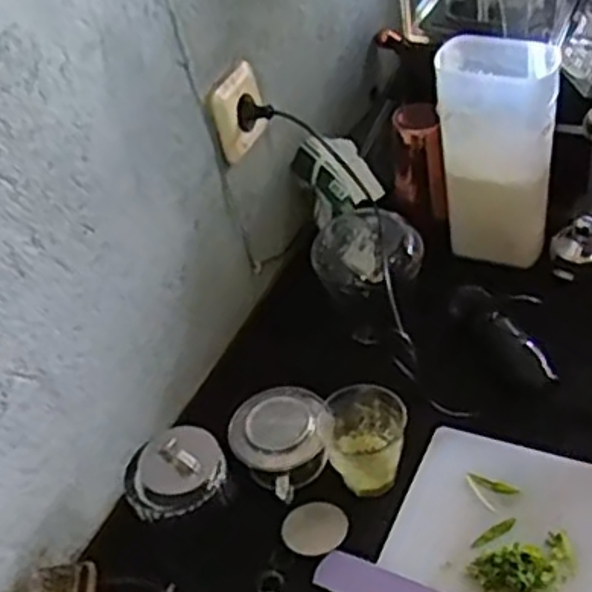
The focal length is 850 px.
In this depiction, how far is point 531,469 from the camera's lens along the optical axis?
0.736 m

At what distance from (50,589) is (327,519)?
0.751ft

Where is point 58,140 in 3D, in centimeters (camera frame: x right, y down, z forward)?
(-17.3, -11.4, 66.3)

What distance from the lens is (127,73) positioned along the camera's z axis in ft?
2.341

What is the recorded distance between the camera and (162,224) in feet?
2.597

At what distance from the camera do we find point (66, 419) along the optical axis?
2.387ft

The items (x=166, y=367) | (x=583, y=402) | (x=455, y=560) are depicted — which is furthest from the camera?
(x=166, y=367)

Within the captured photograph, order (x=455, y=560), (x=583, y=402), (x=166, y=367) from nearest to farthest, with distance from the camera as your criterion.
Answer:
(x=455, y=560) < (x=583, y=402) < (x=166, y=367)

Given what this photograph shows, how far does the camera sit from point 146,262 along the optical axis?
780 millimetres

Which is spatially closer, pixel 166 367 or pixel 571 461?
pixel 571 461

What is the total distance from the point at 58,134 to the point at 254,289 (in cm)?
34.1

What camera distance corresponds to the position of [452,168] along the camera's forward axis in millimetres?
878

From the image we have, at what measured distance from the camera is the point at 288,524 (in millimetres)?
745

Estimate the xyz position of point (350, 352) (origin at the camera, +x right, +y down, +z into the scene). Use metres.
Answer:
(0.058, 0.059, 0.879)

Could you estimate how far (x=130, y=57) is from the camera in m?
0.712

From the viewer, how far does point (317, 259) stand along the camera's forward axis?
85.7 cm

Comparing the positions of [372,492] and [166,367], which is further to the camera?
[166,367]

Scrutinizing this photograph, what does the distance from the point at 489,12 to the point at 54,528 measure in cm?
69.0

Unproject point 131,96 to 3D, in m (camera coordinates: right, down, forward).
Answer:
(-0.131, -0.162, 0.724)

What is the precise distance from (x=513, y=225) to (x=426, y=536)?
367 millimetres

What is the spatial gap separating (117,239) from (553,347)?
16.34 inches

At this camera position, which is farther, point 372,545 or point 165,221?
point 165,221

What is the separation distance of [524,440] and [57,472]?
0.409m
